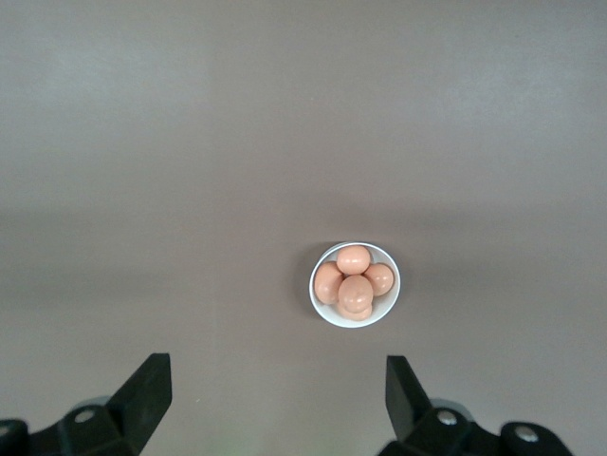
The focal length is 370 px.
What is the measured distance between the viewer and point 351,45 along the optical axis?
0.446 meters

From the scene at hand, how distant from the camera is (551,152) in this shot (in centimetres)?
49.3

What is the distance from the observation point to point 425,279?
0.528m

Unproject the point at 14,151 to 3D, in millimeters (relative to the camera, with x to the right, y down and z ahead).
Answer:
(-363, -97, 453)

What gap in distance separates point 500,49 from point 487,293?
1.085 ft

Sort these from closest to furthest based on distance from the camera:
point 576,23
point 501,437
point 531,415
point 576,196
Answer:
point 501,437 < point 576,23 < point 576,196 < point 531,415

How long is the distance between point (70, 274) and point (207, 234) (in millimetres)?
195

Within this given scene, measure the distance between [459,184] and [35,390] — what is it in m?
0.676

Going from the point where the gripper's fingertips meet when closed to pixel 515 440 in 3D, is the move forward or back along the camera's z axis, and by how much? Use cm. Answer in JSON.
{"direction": "back", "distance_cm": 7.0}

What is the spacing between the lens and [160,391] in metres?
0.140

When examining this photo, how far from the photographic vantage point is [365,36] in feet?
1.457

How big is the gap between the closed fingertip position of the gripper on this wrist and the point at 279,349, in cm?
39.7

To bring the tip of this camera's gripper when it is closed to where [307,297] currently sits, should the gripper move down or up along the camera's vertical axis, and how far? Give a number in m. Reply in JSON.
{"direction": "down", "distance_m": 0.038}

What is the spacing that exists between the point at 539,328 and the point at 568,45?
398 mm

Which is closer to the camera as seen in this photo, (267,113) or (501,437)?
(501,437)

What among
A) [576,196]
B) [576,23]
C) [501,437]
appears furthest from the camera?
[576,196]

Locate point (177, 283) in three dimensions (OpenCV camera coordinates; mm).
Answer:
(-177, 75, 508)

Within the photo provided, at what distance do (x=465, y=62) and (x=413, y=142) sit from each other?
0.115 m

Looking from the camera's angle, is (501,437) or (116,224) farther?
(116,224)

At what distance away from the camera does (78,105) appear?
1.457 ft

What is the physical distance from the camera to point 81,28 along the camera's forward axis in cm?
42.4

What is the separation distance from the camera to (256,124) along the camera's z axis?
46.2cm

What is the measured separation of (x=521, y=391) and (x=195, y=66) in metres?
0.679

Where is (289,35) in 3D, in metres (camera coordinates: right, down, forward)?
(-0.019, -0.233, 0.439)

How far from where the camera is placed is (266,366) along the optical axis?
0.548 metres

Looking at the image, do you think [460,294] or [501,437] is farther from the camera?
[460,294]

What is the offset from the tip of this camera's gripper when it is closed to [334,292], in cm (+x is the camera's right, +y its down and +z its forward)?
(4.7, 2.0, 30.7)
